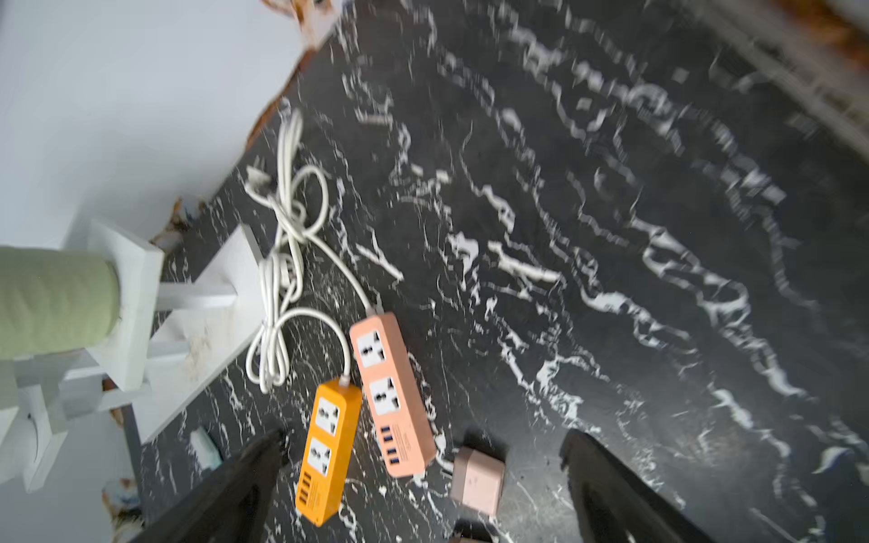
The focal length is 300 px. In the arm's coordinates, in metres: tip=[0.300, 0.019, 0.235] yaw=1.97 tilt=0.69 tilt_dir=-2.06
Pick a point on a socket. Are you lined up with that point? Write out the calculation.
Socket: at (403, 428)
Spot straight below the gripper: (530, 344)
Offset right in the picture ≈ -0.126 m
Offset up in the picture ≈ -0.087 m
Picture right, in the arm's axes = (cos(yaw), sin(yaw)) = (cos(1.97), sin(1.97)) = (-0.389, 0.921)
Picture up, in the arm's axes = (-sin(yaw), cos(yaw)) = (-0.921, -0.389)
Move = offset right * picture right + offset up * picture up = -0.126 * (-0.389, 0.921) + (-0.087) * (-0.921, -0.389) = (0.129, -0.082) m
Goal = tip + move = (0.300, 0.019) + (0.129, -0.082) = (0.429, -0.063) m
Length of the move = sqrt(0.129^2 + (-0.082)^2) = 0.153 m
Lined up (within 0.02 m)? 0.153 >= 0.02, so no
